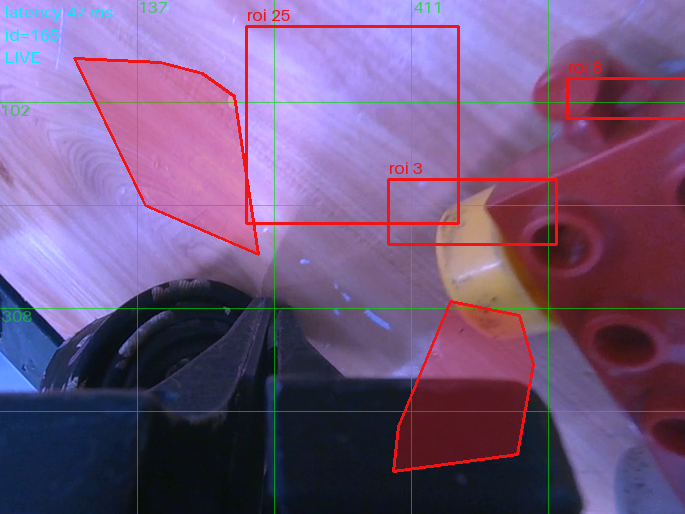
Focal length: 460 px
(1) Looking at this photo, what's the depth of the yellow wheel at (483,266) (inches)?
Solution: 2.9 in
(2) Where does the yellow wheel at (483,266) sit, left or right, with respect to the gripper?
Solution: Right
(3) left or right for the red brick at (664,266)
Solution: Right
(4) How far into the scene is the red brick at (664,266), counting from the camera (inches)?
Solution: 2.2 in
